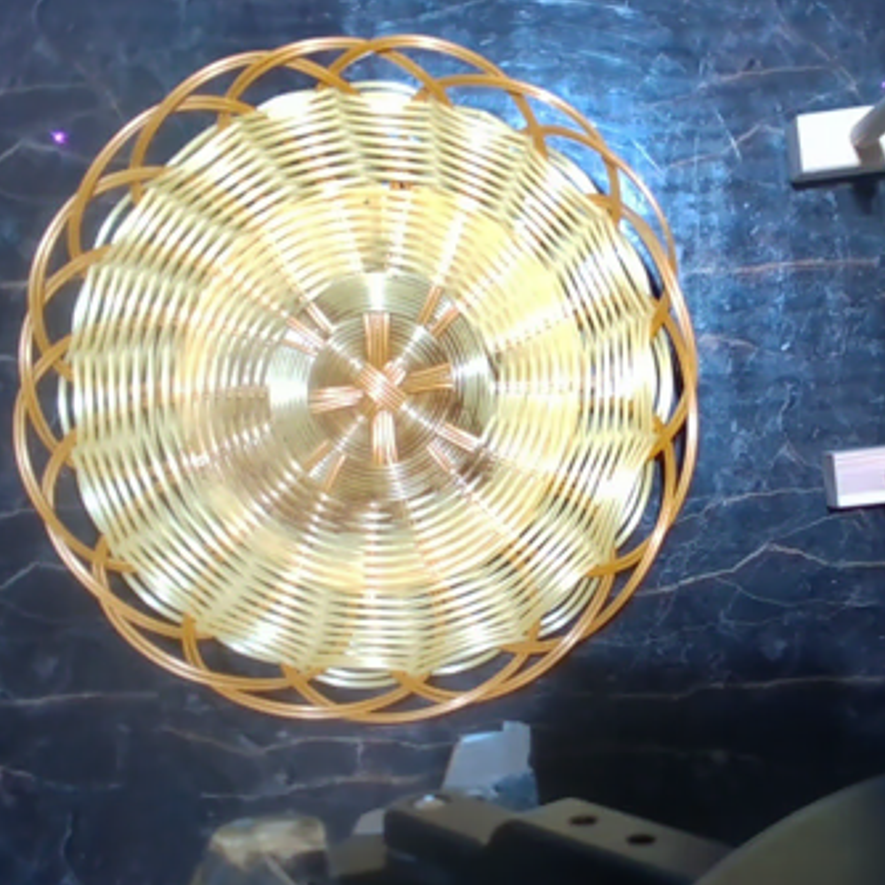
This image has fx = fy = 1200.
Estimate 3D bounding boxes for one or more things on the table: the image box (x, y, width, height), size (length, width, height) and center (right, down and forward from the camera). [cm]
- round woven basket: [13, 37, 684, 684], [22.3, 21.3, 4.1], [-2.5, -2.3, 40.6] cm

